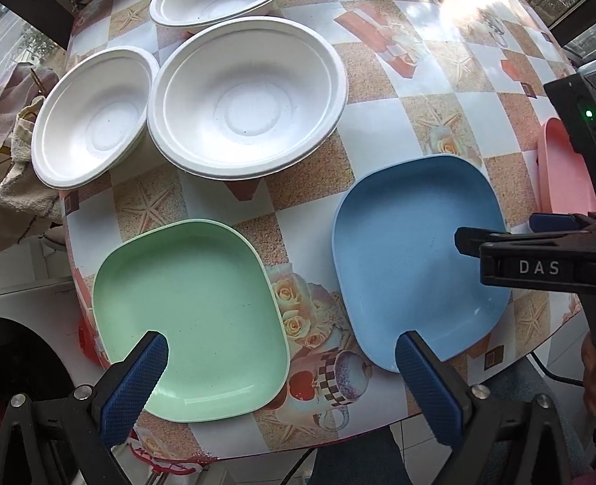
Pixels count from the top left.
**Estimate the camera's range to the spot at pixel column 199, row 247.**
17.2 cm

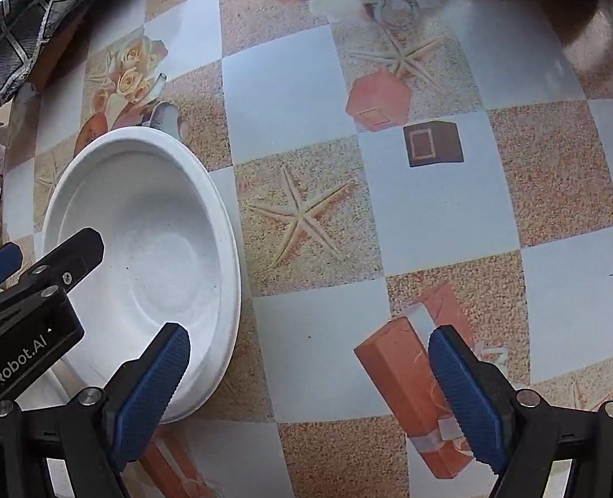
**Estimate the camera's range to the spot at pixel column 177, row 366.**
9.7 cm

